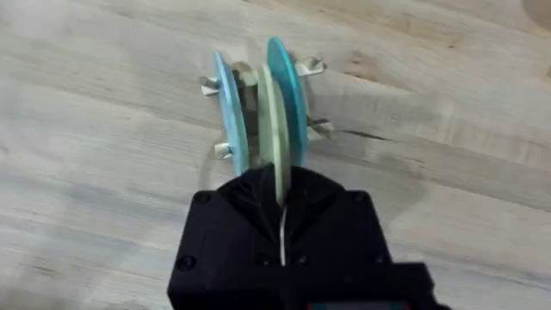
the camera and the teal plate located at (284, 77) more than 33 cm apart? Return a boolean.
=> False
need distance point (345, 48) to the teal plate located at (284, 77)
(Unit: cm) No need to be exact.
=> About 14 cm apart.
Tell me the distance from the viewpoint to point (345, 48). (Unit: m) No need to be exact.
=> Roughly 0.34 m.
